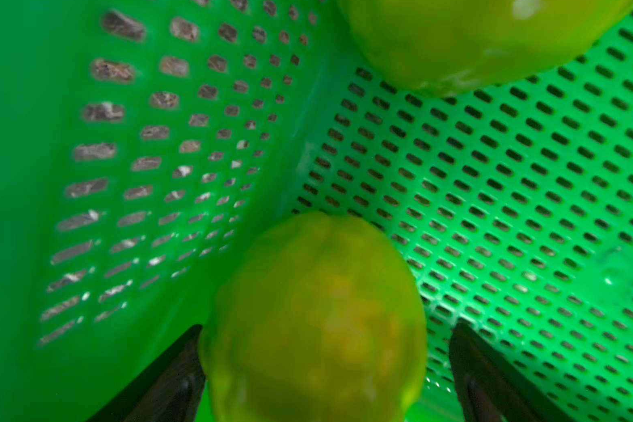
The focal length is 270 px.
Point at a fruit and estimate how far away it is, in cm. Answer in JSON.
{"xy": [313, 349], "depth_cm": 7.3}
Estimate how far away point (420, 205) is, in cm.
12.0
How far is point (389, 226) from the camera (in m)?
0.124
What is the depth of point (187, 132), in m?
0.067
